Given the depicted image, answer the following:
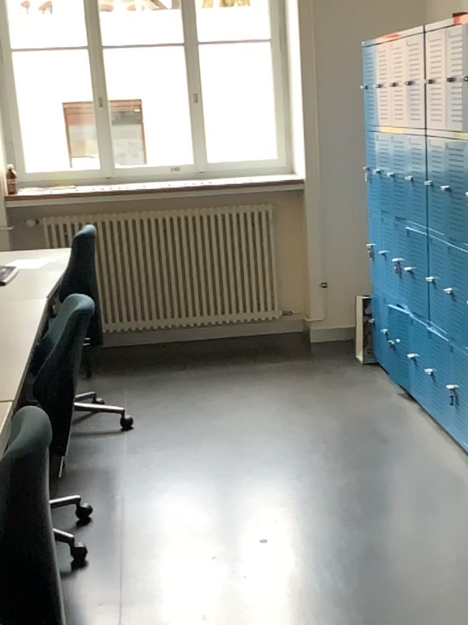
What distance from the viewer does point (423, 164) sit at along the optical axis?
176 inches

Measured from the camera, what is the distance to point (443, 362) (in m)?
4.44

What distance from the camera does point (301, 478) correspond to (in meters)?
4.26

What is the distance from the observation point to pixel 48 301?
4418mm

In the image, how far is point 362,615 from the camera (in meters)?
3.10

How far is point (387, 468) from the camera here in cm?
431

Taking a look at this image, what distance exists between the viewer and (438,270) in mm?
4426

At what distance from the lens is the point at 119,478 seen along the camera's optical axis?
4.38 metres

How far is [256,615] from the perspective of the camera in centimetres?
314

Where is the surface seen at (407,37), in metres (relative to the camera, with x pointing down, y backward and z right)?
(-1.22, -4.79, 0.77)
